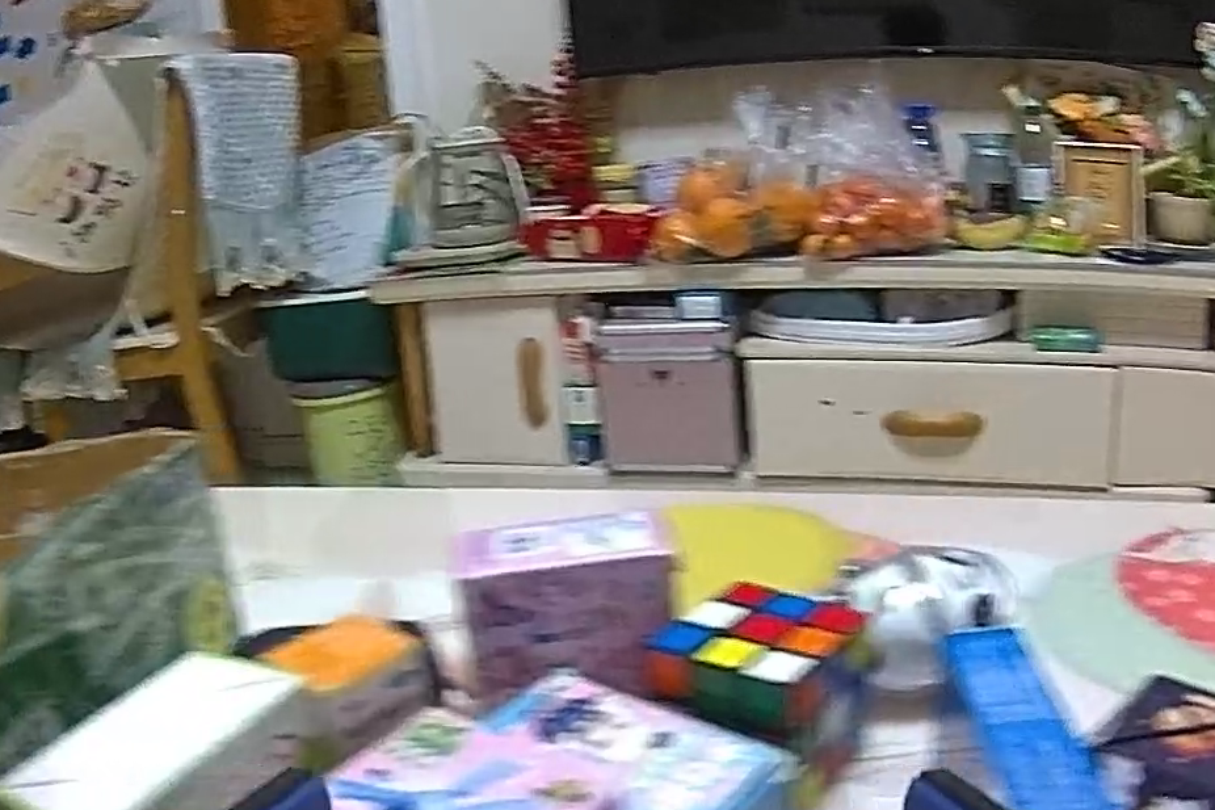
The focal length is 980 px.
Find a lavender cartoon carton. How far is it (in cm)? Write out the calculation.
Pixel: (550, 595)
Endpoints: (465, 614), (671, 599)
Size in the image = sqrt((671 - 465)^2 + (614 - 599)^2) = 207 px
True size: about 6.3 cm
Depth = focal length * true size / size in the image = 980 * 6.3 / 207 = 29.8 cm
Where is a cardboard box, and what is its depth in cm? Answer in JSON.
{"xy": [703, 796], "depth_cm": 23.8}
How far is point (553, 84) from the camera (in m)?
1.552
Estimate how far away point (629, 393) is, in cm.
140.4
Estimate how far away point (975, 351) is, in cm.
125.3
